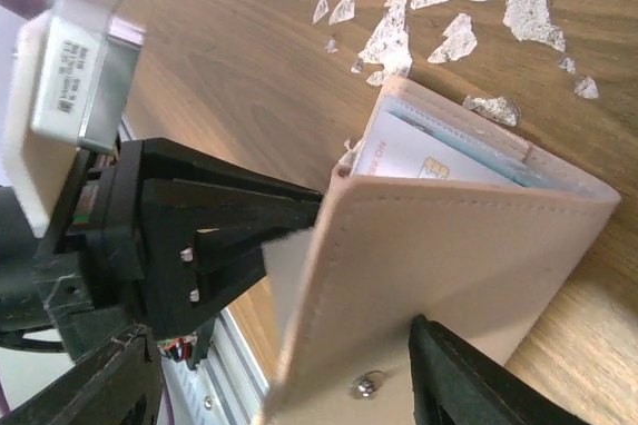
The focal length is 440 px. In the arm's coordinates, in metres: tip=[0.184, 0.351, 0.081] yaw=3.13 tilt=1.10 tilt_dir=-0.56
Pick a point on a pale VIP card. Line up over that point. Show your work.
Pale VIP card: pixel (399, 150)
Where the gripper would land: (485, 306)
Offset right in the picture ~ -0.027 m
Offset up in the picture ~ 0.050 m
Picture right, in the arm's axes = (cos(yaw), sin(yaw)) = (cos(3.13), sin(3.13)) = (-1.000, 0.012)
Picture up, in the arm's axes = (-sin(yaw), cos(yaw)) = (-0.012, -1.000)
Move = offset right * picture right + offset up * picture up = -0.027 * (-1.000, 0.012) + 0.050 * (-0.012, -1.000) = (0.026, -0.050) m
Goal = tip + move = (0.184, 0.351) + (0.026, -0.050) = (0.210, 0.301) m
Length of the move = sqrt(0.026**2 + (-0.050)**2) = 0.056 m
Lined up before moving (within 0.02 m)? 0.056 >= 0.02, so no
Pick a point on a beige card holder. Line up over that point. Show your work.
Beige card holder: pixel (473, 256)
Where the gripper would land: (485, 306)
Offset right in the picture ~ 0.027 m (as if seen from straight overhead; perspective puts the point's pixel left of the landing spot)
Offset up in the picture ~ 0.020 m
Picture right, in the arm's axes = (cos(yaw), sin(yaw)) = (cos(3.13), sin(3.13)) = (-1.000, 0.012)
Picture up, in the arm's axes = (-sin(yaw), cos(yaw)) = (-0.012, -1.000)
Move = offset right * picture right + offset up * picture up = 0.027 * (-1.000, 0.012) + 0.020 * (-0.012, -1.000) = (-0.027, -0.020) m
Goal = tip + move = (0.184, 0.351) + (-0.027, -0.020) = (0.157, 0.331) m
Length of the move = sqrt((-0.027)**2 + (-0.020)**2) = 0.034 m
Lined up before moving (within 0.02 m)? 0.034 >= 0.02, so no
